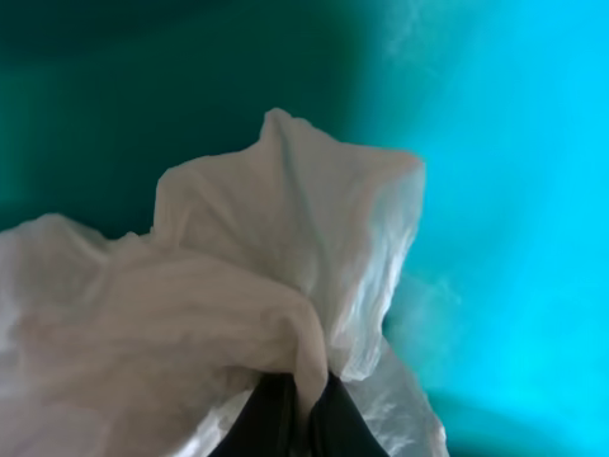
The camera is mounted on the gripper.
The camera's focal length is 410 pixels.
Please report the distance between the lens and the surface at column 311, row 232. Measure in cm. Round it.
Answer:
9 centimeters from the camera.
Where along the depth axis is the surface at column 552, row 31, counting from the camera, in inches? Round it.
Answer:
About 3 inches.
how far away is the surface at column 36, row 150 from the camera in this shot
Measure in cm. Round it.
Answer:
I'd say 8 centimeters.
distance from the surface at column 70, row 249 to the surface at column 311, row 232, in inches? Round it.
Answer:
They're about 2 inches apart.
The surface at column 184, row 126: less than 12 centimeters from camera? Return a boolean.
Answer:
true
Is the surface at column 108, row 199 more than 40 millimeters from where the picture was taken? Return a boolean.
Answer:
true
